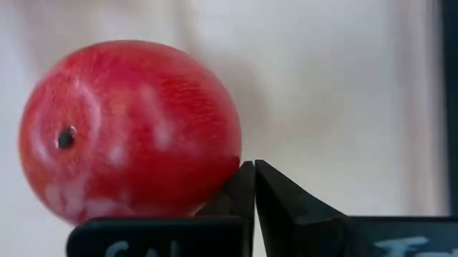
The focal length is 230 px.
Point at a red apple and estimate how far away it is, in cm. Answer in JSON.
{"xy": [131, 148], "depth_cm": 7.5}
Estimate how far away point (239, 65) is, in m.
0.134
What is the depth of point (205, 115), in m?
0.086
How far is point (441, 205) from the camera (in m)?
0.145
